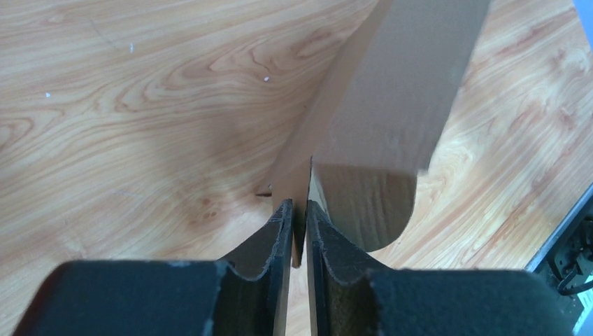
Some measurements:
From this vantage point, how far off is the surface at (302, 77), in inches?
11.2 inches.
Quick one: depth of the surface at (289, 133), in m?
0.273 meters.
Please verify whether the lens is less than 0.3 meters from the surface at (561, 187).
No.
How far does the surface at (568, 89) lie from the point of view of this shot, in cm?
48.0 centimeters.
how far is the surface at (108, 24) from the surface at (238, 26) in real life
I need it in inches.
3.9 inches.
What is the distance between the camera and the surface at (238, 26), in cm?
26.2 centimeters.
